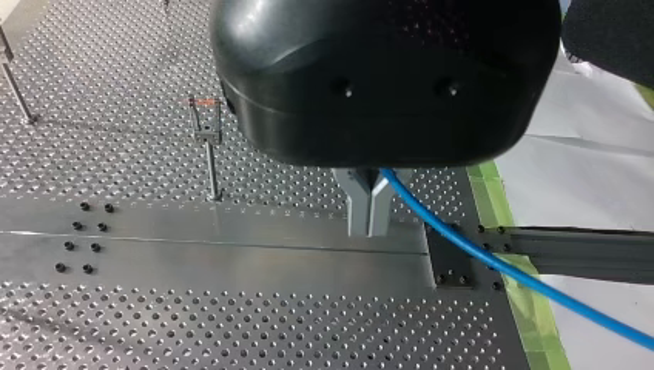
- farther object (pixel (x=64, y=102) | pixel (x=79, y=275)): Pixel (x=64, y=102)
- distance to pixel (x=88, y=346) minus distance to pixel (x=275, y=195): -16.3 cm
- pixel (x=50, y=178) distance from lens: 62.7 cm
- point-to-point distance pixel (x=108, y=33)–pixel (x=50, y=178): 34.6 cm
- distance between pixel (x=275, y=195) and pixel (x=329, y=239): 10.4 cm
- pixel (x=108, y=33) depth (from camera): 84.3 cm
